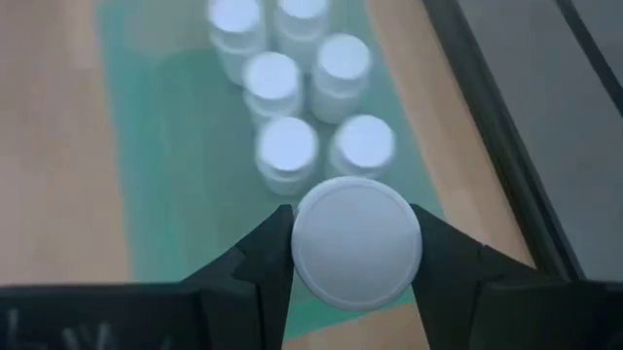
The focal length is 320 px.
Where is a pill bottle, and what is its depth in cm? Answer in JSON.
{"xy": [355, 241], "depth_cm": 8.3}
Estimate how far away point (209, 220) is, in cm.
23.6
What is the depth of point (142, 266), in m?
0.225
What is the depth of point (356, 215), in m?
0.084
